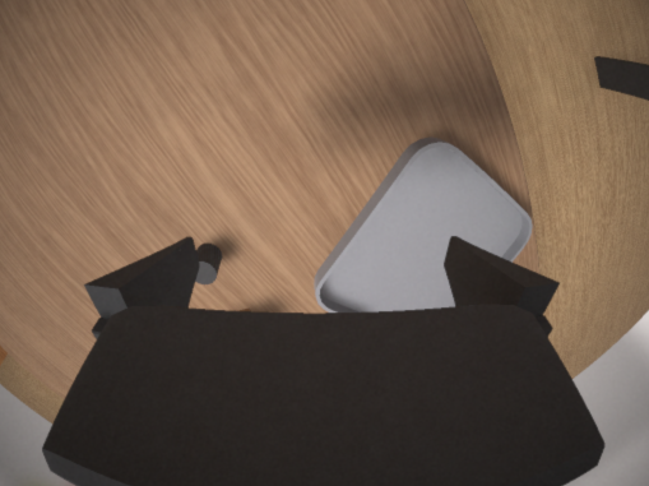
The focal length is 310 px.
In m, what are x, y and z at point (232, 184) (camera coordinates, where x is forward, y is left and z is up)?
(0.189, 0.059, 0.037)

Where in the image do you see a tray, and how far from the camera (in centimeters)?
(418, 232), 22.0 centimeters

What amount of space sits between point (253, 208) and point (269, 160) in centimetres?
3.5

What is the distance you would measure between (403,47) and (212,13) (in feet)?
0.377

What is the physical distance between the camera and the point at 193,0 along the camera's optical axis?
0.125 metres

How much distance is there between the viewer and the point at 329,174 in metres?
0.193

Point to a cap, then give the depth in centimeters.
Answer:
(208,263), 19.1 centimeters

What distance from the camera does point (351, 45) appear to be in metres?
0.151

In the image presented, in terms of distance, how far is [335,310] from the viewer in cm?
23.8

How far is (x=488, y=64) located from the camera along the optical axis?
16.1 centimetres

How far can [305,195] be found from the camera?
0.652 ft

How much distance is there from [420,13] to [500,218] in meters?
0.168

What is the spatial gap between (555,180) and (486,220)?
5.208ft

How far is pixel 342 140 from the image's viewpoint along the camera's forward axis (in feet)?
0.597

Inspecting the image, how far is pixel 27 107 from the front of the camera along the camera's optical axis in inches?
5.25

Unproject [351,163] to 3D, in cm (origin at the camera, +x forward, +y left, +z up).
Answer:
(19.0, -1.7, 5.0)

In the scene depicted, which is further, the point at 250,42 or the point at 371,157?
the point at 371,157
